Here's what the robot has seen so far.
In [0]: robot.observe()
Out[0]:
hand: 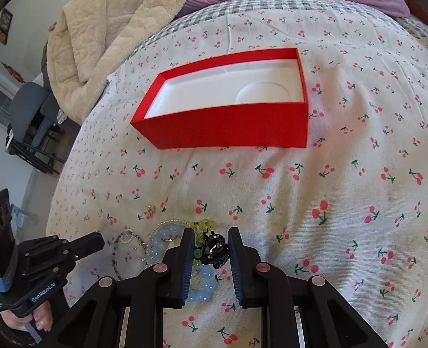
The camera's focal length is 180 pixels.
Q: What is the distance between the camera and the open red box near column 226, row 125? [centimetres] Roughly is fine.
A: 15 cm
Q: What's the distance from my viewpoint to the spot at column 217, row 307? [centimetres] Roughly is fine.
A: 12 cm
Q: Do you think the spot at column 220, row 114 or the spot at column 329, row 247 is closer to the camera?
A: The spot at column 329, row 247
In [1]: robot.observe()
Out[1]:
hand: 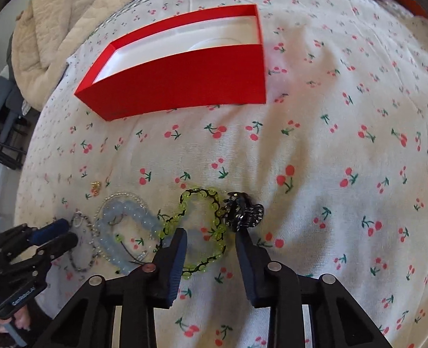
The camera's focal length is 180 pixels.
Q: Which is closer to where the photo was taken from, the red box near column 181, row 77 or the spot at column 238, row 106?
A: The red box near column 181, row 77
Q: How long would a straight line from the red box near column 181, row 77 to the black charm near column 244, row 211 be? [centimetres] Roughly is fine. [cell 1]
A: 10 cm
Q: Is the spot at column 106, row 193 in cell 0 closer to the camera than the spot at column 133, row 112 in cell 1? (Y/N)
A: N
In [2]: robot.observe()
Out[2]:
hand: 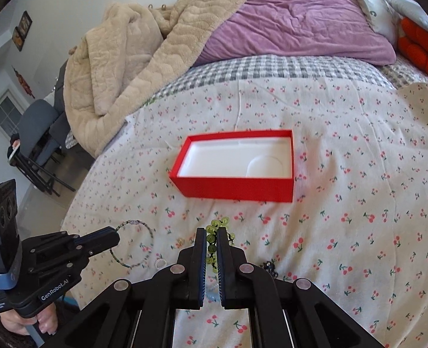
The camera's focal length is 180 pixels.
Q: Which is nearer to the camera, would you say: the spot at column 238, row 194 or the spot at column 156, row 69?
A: The spot at column 238, row 194
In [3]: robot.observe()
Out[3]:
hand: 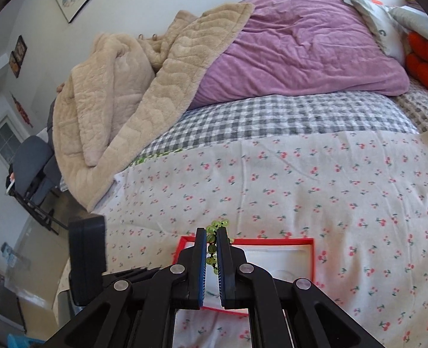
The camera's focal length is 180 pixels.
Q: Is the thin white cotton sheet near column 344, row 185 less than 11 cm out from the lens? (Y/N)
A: N
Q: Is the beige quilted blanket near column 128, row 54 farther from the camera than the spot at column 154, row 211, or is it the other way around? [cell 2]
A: The beige quilted blanket near column 128, row 54
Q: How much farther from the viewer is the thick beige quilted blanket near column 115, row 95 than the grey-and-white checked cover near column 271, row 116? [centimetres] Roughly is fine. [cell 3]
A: 26 cm
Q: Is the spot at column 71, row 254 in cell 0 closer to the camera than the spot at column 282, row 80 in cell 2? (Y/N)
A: Y
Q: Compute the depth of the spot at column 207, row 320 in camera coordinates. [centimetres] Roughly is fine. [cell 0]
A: 12 cm
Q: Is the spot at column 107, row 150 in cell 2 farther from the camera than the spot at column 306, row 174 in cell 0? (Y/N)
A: Y
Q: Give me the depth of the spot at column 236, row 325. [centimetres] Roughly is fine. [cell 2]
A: 16 cm
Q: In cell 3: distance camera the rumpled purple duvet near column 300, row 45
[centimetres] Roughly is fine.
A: 40 cm
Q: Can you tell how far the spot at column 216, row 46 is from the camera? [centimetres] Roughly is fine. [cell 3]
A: 48 cm
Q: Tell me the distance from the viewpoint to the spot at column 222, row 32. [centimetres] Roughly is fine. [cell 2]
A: 51 cm
